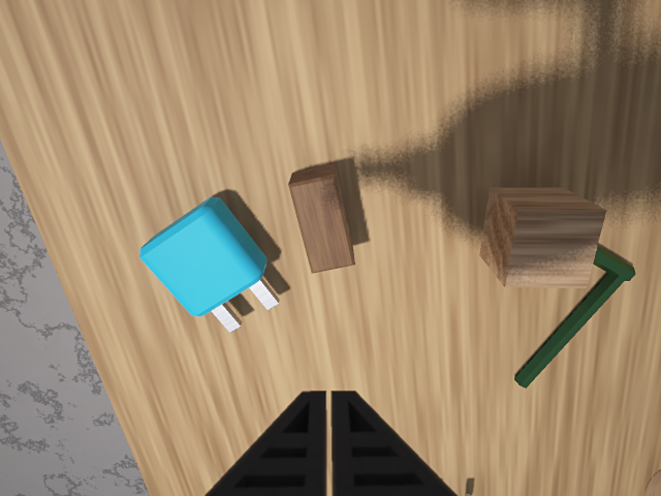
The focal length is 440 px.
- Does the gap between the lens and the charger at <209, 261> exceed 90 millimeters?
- Yes
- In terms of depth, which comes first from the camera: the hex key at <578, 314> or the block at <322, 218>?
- The block
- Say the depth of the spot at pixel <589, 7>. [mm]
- About 168 millimeters
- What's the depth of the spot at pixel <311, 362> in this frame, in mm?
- About 230 millimeters
